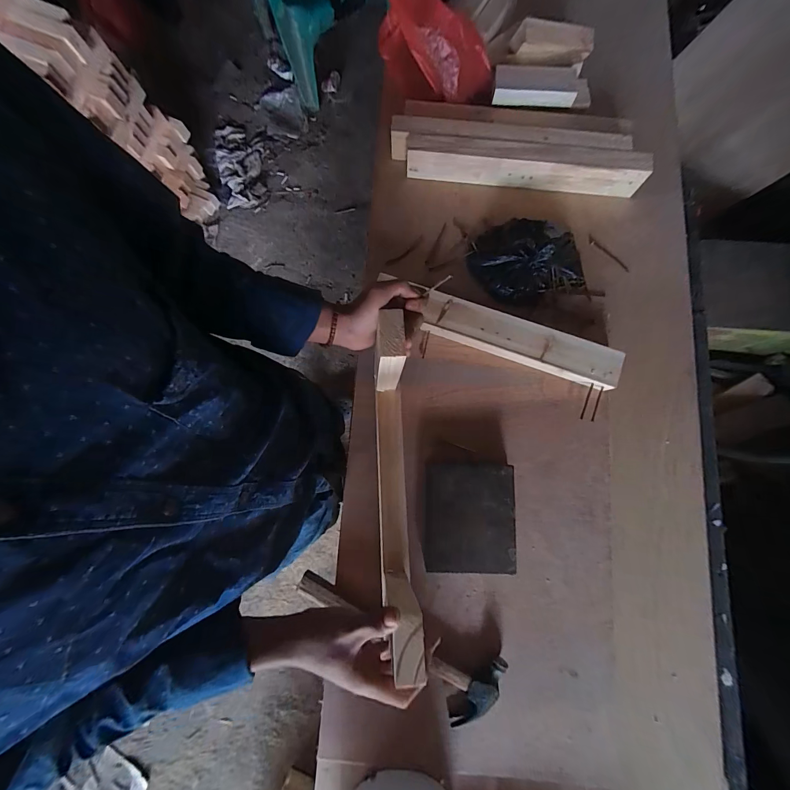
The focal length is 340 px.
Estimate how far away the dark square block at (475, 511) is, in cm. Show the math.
Endpoints: (469, 461), (469, 573)
Physical size ≈ 17.6 cm
Size in pixels = 573 - 461 = 112 px
Depth = focal length * physical size / size in pixels = 340 * 17.6 / 112 = 53.4 cm
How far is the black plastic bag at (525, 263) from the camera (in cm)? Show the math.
Endpoints: (466, 262), (581, 262)
Physical size ≈ 20.3 cm
Size in pixels = 581 - 466 = 115 px
Depth = focal length * physical size / size in pixels = 340 * 20.3 / 115 = 60.0 cm
